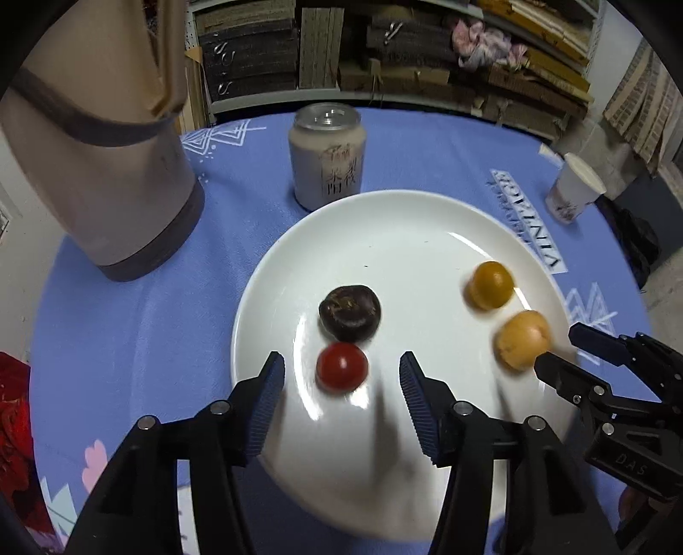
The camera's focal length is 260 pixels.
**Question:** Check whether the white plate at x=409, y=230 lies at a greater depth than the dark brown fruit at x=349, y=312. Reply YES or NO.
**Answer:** YES

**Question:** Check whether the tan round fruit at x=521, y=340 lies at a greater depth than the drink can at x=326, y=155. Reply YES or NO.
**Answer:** NO

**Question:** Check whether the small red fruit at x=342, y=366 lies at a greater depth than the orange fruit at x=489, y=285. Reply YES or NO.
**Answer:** NO

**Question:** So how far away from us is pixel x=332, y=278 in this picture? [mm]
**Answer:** around 195 mm

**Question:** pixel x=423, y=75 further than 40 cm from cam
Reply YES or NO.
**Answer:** YES

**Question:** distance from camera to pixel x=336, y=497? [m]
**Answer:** around 0.115 m

